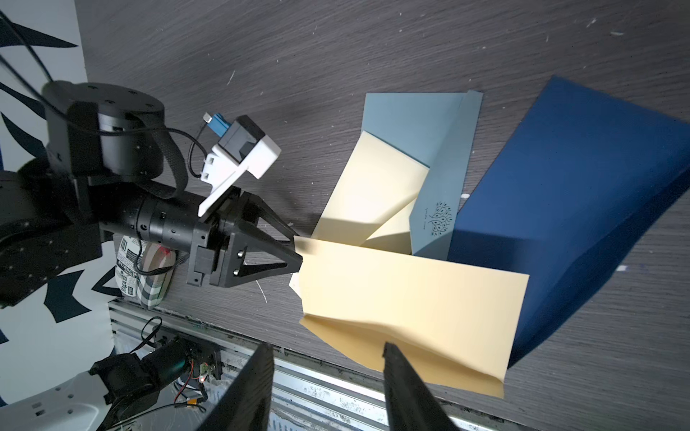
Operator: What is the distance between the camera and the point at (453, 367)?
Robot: Close to 220 mm.
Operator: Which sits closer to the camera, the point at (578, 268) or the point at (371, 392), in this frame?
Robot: Closer: the point at (578, 268)
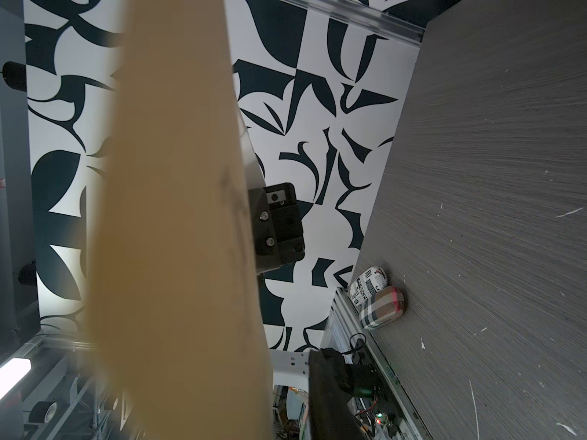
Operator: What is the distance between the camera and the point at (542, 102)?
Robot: Close to 333 mm.
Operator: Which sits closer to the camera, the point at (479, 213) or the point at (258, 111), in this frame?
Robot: Closer: the point at (479, 213)
